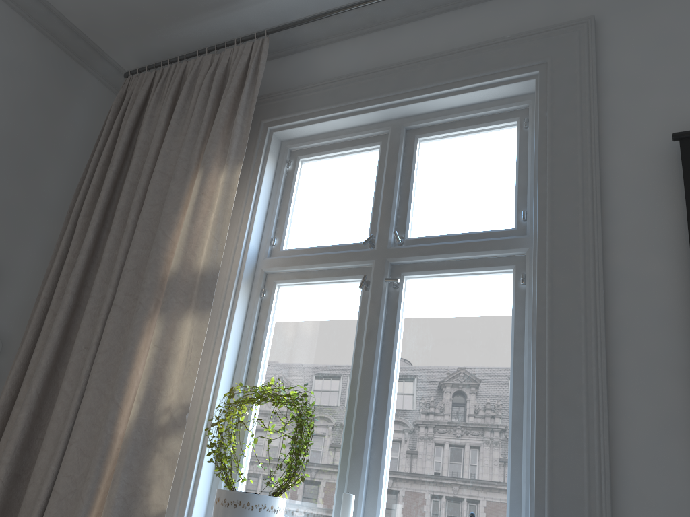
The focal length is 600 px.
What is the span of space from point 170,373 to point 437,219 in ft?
3.36

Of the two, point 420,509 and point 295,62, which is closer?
point 420,509

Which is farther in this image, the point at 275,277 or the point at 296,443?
the point at 275,277

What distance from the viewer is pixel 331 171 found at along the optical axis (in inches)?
94.0

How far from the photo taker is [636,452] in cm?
142

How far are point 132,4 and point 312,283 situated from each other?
4.79 ft

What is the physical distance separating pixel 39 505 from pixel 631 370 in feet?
5.73

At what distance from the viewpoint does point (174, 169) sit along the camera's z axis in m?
2.21

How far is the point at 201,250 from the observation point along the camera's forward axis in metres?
2.06

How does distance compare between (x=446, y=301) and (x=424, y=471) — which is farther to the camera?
(x=446, y=301)

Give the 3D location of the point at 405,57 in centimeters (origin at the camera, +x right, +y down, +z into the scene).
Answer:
(23, -81, 228)

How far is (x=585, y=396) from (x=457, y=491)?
18.2 inches

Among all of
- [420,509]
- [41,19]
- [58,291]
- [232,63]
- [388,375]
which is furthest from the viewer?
[41,19]

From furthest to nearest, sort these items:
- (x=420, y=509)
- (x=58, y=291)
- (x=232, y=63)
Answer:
1. (x=232, y=63)
2. (x=58, y=291)
3. (x=420, y=509)

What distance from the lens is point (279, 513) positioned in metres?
1.77

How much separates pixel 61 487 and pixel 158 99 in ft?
5.12

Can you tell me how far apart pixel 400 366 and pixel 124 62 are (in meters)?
2.07

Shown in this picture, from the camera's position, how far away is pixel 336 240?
224 centimetres

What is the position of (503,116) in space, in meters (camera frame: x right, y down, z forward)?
(0.56, -0.54, 2.09)

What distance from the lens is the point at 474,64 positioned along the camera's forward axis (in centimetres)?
209

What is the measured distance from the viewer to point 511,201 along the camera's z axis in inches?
77.6

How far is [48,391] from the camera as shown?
209 centimetres

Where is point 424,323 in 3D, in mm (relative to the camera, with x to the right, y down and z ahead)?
(259, 175, 1939)
